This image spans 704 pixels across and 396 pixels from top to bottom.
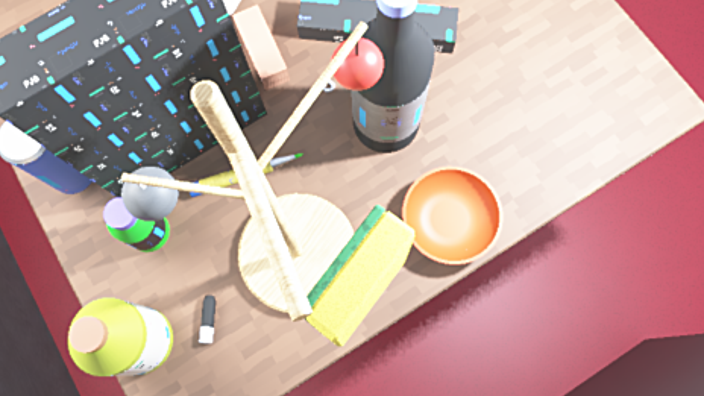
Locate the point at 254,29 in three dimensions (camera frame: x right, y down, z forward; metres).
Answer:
(-0.113, -0.193, 0.805)

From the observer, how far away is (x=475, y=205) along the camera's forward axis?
78.6cm

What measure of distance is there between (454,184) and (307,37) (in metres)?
0.243

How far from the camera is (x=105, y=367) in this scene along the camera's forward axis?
25.36 inches

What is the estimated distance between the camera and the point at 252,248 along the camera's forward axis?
0.771 metres

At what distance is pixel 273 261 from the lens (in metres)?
0.367

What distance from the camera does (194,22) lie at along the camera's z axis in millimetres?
558

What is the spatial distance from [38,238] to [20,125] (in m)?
1.043

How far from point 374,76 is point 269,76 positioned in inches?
12.47

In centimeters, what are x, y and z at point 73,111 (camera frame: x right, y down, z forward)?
(-22.7, -7.0, 56.9)

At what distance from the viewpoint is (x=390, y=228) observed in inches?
15.60

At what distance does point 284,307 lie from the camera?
2.482 feet

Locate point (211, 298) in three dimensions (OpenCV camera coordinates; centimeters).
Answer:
(-14.9, 10.5, 76.3)

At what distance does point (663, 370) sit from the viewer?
112.5 cm

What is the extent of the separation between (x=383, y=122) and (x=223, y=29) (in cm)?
18.9

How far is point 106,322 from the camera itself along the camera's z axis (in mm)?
634
